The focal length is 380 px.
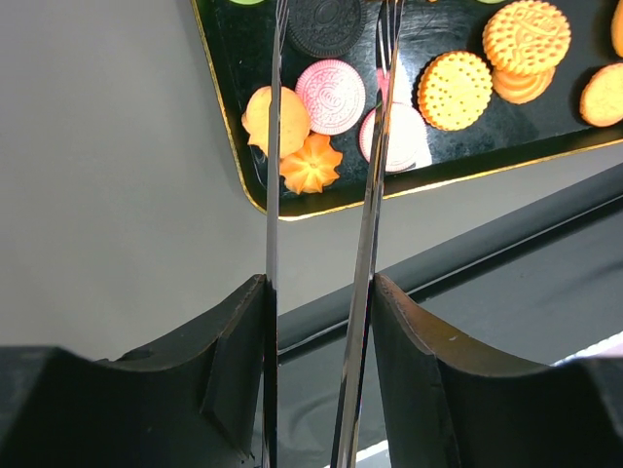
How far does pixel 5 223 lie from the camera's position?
24.2cm

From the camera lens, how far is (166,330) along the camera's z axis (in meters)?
0.284

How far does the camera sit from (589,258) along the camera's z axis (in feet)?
1.034

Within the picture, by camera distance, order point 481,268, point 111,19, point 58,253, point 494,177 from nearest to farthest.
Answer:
point 111,19, point 58,253, point 494,177, point 481,268

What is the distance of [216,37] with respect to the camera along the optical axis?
0.719ft

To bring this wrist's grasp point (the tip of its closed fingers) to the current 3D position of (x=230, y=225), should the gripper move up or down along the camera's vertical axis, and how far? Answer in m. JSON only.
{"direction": "up", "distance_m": 0.025}

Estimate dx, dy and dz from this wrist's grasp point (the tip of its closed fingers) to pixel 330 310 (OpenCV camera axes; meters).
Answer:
(0.010, 0.041, 0.154)

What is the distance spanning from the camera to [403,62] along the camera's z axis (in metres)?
0.241

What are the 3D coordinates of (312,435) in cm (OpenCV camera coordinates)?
(-0.3, 17.4, 32.9)

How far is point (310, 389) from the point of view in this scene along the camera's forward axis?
0.315 meters

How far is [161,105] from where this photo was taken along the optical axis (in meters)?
0.234

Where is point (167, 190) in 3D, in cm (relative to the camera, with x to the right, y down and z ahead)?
(-9.8, -2.9, 25.1)

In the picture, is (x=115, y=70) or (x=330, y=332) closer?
(x=115, y=70)

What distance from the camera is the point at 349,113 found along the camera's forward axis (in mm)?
240

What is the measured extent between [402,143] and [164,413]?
0.750 feet

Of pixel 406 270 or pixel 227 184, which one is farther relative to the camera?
pixel 406 270

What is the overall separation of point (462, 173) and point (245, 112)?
0.148 m

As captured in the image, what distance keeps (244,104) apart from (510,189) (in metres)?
0.204

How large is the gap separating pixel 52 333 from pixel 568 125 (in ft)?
1.324

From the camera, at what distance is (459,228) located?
29.1 centimetres

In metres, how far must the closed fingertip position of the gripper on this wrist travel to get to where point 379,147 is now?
0.067

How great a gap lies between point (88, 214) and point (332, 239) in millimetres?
166

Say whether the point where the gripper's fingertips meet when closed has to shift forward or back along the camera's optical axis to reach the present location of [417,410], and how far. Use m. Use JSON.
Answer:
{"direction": "back", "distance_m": 0.070}

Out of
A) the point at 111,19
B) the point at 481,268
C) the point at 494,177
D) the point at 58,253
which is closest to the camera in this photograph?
the point at 111,19

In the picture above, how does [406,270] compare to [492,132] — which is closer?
[492,132]

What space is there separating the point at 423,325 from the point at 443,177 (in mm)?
182

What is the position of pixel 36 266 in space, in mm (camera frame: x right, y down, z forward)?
(-189, 22, 254)
